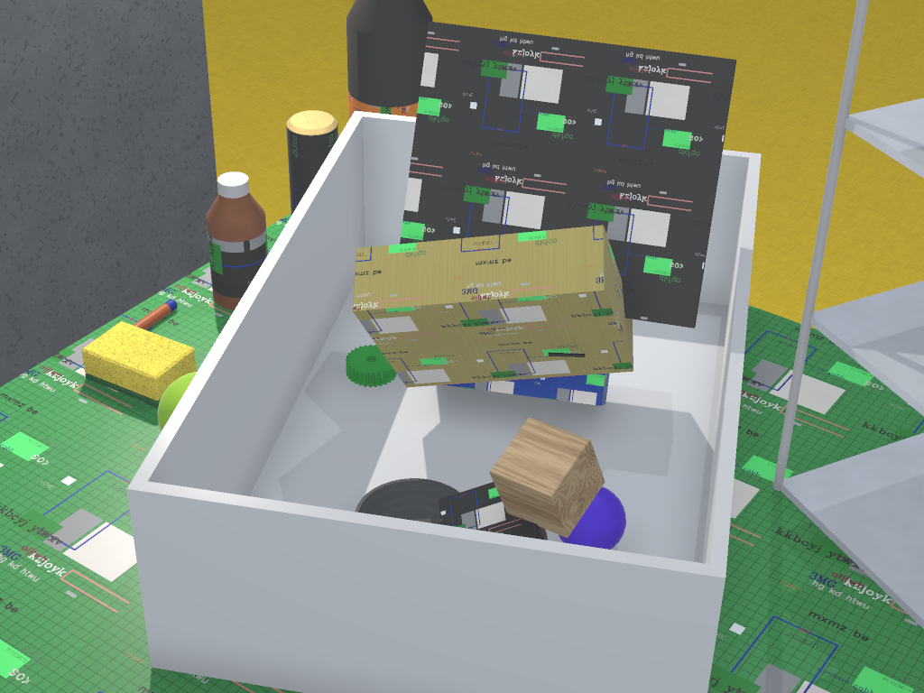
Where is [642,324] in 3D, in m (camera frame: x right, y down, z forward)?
(0.179, -0.022, 1.498)

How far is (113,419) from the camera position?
1.360 meters

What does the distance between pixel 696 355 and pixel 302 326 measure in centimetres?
38.0

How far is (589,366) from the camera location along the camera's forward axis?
50.87 inches

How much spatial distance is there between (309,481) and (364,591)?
0.902 feet

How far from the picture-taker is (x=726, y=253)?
149.7 centimetres

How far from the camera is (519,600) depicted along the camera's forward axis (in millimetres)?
1002

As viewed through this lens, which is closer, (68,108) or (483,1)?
(68,108)

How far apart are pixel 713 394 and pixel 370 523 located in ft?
1.670

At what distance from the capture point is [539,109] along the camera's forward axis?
1.262m

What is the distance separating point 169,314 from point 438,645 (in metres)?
0.588

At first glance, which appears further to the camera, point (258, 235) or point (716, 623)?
point (258, 235)

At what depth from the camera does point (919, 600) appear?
1.175 metres

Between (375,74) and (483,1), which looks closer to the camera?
(375,74)

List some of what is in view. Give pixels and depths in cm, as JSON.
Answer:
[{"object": "box", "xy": [495, 307], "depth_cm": 119.2}]

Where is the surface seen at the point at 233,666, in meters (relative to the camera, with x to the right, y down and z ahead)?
(-0.166, 0.231, 1.094)

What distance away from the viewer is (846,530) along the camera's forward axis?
124.2 centimetres

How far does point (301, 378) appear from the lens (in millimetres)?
1391
